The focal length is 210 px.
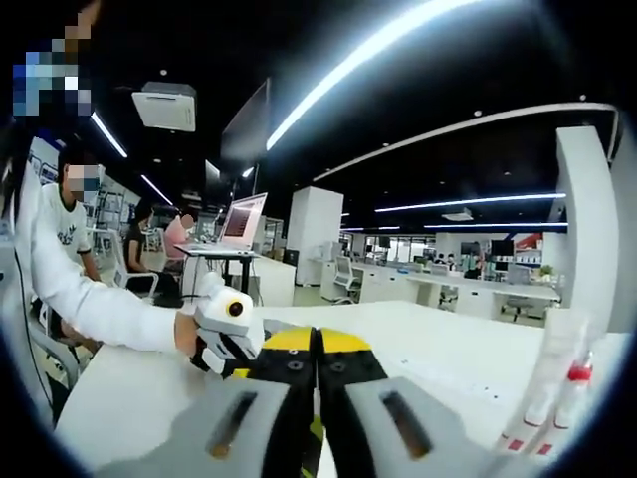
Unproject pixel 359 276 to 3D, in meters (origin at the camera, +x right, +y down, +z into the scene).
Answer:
(0.699, 0.644, 3.390)

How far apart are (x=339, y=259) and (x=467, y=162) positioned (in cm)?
283.6

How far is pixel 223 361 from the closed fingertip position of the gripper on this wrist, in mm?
155

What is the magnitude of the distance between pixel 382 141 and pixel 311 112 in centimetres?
117.0

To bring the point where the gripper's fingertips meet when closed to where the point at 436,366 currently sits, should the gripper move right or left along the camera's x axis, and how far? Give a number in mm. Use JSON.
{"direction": "right", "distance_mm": 238}

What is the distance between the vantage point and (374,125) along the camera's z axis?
2.525 metres

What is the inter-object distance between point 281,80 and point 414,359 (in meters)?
2.589

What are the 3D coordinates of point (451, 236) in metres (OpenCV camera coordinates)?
(3.286, -0.024, 4.403)

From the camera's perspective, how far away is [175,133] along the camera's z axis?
108.22 inches

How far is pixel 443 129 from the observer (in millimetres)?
2108

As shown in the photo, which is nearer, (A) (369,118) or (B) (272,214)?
(A) (369,118)

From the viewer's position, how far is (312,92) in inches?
70.85

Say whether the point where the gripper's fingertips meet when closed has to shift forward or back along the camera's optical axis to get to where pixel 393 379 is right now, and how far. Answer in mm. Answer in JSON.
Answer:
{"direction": "back", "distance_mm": 71}

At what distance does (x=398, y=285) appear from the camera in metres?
2.510

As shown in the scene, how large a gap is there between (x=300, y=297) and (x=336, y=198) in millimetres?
2522

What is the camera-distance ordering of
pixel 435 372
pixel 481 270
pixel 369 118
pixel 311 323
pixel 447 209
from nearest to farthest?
pixel 435 372 < pixel 311 323 < pixel 369 118 < pixel 481 270 < pixel 447 209

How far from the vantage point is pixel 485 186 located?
313.8 cm

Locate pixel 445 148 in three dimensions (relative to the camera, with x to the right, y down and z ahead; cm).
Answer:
(195.1, -135.4, 256.1)

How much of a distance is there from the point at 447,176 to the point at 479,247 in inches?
79.15

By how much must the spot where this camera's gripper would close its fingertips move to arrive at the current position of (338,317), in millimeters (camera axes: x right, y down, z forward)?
(61, 218, 552)

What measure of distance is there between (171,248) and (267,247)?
3192 mm

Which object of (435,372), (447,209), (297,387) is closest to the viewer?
(297,387)

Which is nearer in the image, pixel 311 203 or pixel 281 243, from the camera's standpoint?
pixel 311 203

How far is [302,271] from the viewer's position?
4526 mm

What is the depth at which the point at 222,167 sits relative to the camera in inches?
41.45

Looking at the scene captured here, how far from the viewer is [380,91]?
1864 mm
